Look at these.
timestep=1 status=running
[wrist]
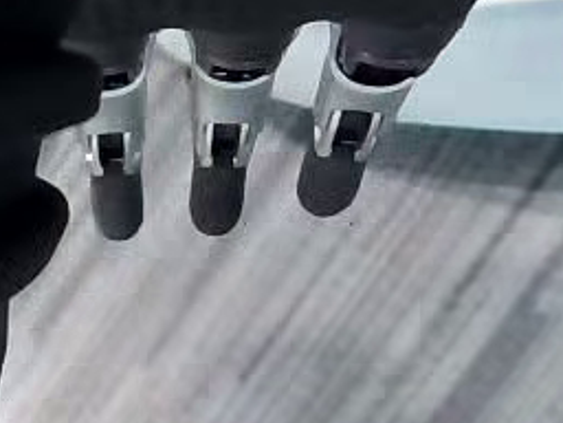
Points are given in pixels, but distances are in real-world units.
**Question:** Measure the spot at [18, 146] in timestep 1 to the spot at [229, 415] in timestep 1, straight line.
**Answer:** It comes to 620 millimeters.

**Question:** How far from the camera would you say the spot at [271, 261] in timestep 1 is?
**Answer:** The depth is 715 millimeters.

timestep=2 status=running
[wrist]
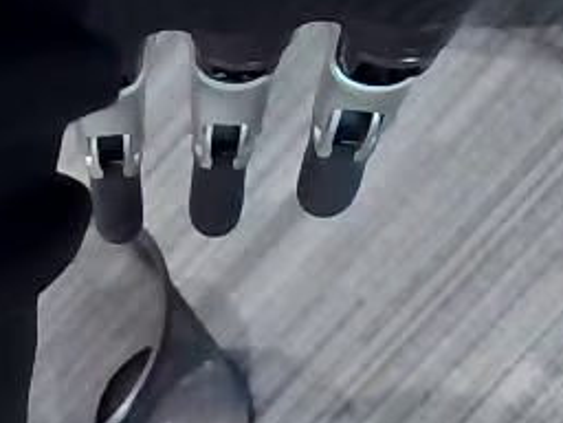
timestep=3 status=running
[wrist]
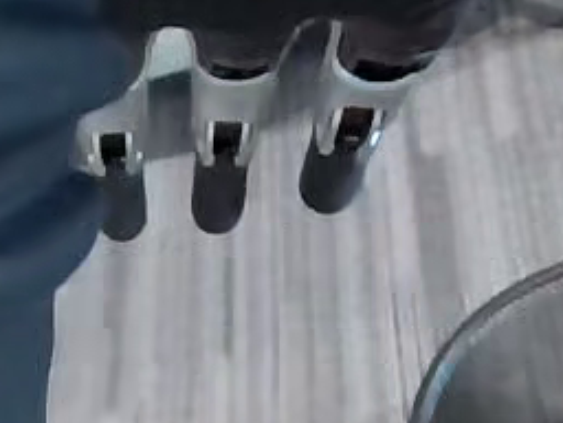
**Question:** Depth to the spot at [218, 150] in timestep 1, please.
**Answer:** 187 millimeters.

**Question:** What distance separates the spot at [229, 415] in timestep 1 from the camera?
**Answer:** Close to 636 millimeters.

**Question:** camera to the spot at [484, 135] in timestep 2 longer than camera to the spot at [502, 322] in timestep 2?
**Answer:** yes

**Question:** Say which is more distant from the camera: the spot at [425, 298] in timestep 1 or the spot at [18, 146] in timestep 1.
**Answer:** The spot at [425, 298] in timestep 1, I'd say.

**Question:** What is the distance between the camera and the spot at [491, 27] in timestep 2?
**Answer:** I'd estimate 769 millimeters.

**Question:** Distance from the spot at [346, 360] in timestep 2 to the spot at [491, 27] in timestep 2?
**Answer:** About 366 millimeters.

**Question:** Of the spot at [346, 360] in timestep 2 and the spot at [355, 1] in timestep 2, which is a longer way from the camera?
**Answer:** I think the spot at [346, 360] in timestep 2.

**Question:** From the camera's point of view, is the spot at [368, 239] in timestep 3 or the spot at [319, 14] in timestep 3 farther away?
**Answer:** the spot at [368, 239] in timestep 3

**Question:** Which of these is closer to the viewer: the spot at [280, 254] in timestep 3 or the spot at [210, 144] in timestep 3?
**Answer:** The spot at [210, 144] in timestep 3.

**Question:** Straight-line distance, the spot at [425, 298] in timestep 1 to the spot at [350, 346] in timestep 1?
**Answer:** roughly 76 millimeters

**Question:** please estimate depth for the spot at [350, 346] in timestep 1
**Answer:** I'd say 637 millimeters.

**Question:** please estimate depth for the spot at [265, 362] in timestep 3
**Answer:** The spot at [265, 362] in timestep 3 sits about 631 millimeters away.

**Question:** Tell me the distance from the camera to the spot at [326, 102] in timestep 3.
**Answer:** 128 millimeters or so.

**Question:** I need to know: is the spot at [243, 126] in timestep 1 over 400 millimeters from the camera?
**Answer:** no

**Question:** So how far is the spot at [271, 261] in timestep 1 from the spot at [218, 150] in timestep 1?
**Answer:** 532 millimeters

